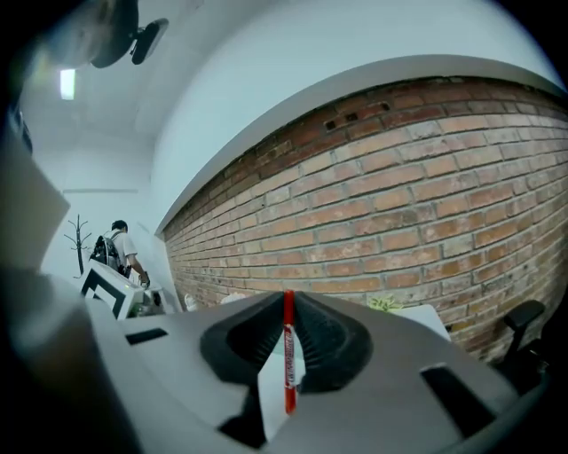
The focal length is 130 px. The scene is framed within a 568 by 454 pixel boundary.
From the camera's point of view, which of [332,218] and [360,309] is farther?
[332,218]

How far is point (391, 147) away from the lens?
0.986 ft

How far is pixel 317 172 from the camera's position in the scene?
425 millimetres

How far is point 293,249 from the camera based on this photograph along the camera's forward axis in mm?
483

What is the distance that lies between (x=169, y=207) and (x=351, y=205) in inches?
46.70

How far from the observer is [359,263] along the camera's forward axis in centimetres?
37.2

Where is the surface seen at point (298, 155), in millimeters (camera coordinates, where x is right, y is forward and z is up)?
(34, 449, 253)

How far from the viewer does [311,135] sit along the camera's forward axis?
41.9 cm

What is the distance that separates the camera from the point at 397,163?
0.983ft

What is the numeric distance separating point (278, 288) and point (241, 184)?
495mm

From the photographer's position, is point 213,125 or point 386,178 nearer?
point 386,178

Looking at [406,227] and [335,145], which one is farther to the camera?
[335,145]

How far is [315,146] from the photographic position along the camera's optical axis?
41.6cm

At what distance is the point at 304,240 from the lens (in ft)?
1.504

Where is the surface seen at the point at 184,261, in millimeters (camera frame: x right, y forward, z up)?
(-1024, 1087, -346)

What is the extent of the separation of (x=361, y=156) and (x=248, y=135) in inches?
15.31

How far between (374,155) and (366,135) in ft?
0.243

